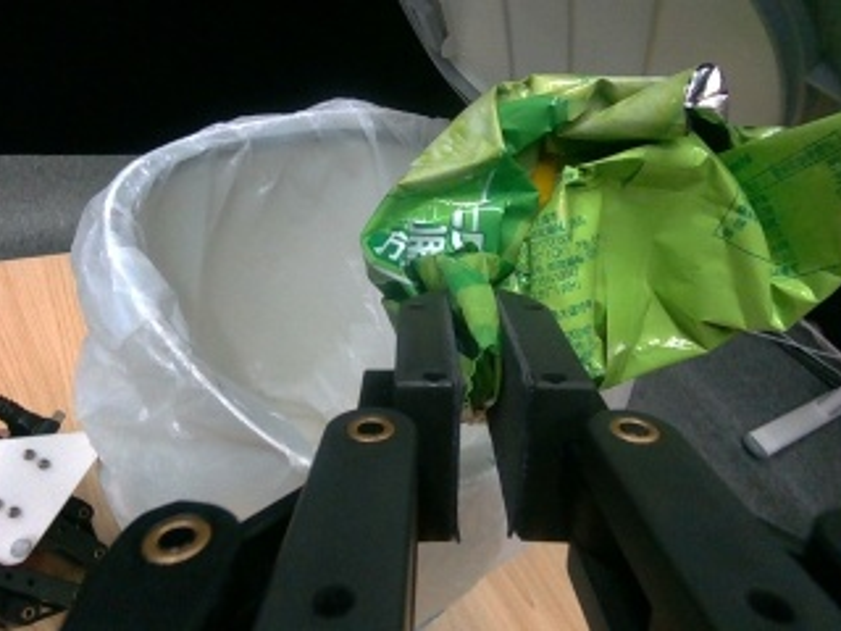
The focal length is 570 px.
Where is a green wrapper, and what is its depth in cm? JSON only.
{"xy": [705, 224], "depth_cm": 11.5}
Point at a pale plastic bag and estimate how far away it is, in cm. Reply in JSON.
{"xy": [240, 329], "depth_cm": 32.9}
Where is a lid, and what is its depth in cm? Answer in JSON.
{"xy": [789, 48], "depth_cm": 13.2}
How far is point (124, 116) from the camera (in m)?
1.29
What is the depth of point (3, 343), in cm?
40.8
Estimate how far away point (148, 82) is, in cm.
124.9
